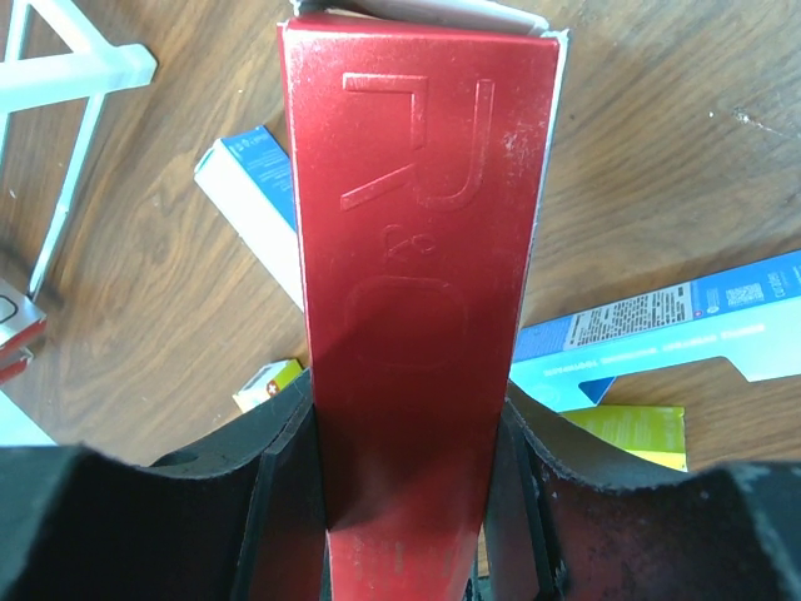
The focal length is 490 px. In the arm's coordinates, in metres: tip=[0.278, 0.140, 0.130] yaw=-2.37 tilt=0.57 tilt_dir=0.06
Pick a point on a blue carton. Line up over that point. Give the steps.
Blue carton: pixel (739, 313)
Where the gripper would land: (515, 237)
Offset right in the image ≈ 0.095 m
Offset up in the image ≈ -0.003 m
Image right, in the arm's axes = (cos(yaw), sin(yaw)) = (cos(-2.37), sin(-2.37)) = (-0.717, -0.697)
Image up, in the arm's axes = (-sin(yaw), cos(yaw)) = (0.697, -0.717)
Move = offset right × image right + offset up × image up = 0.095 × (-0.717, -0.697) + (-0.003) × (0.697, -0.717) = (-0.070, -0.064) m
Goal = tip + move = (0.278, 0.140) + (-0.070, -0.064) = (0.208, 0.076) m
Length of the move = √((-0.070)² + (-0.064)²) = 0.095 m
Lined up before moving (within 0.02 m)? 0.095 ≥ 0.02, so no
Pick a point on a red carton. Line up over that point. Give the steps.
Red carton: pixel (421, 125)
Where the gripper would land: (515, 237)
Offset right in the image ≈ 0.022 m (as if seen from straight overhead; perspective puts the point's pixel left of the landing spot)
Offset up in the image ≈ 0.076 m
Image right, in the arm's axes = (cos(yaw), sin(yaw)) = (cos(-2.37), sin(-2.37)) = (-0.717, -0.697)
Image up, in the arm's axes = (-sin(yaw), cos(yaw)) = (0.697, -0.717)
Move = offset right × image right + offset up × image up = 0.022 × (-0.717, -0.697) + 0.076 × (0.697, -0.717) = (0.037, -0.070) m
Goal = tip + move = (0.278, 0.140) + (0.037, -0.070) = (0.315, 0.070) m
Length of the move = √(0.037² + (-0.070)²) = 0.079 m
Lined up before moving (within 0.02 m)? 0.079 ≥ 0.02, so no
